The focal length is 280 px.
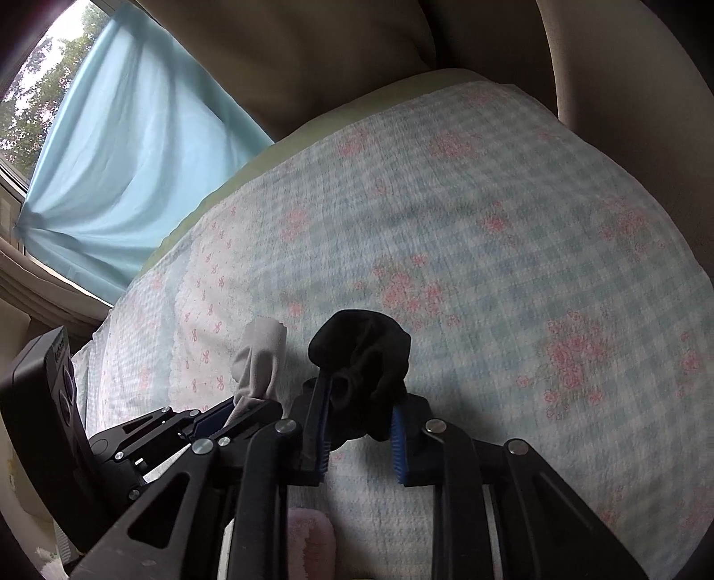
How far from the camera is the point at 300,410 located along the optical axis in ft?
0.30

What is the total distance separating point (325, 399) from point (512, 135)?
0.863 feet

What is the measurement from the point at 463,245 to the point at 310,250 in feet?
0.45

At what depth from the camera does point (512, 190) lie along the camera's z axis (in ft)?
0.57

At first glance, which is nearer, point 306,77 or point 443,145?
point 443,145

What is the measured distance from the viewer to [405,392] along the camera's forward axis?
0.329ft

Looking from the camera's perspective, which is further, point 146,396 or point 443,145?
point 146,396

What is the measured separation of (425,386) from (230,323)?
0.21m

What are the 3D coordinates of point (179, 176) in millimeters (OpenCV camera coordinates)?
(-539, -388, 626)

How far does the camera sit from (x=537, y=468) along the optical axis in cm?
5.3

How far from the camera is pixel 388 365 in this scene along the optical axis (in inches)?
4.08

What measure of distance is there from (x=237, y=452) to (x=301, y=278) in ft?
0.61

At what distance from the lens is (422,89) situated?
29.4 centimetres

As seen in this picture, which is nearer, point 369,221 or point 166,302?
point 369,221

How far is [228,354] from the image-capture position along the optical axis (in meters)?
0.26

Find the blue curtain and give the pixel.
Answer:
(133, 156)

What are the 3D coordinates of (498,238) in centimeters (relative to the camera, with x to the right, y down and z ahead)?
(9.6, -4.6, 16.7)

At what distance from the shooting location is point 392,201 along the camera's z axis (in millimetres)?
224
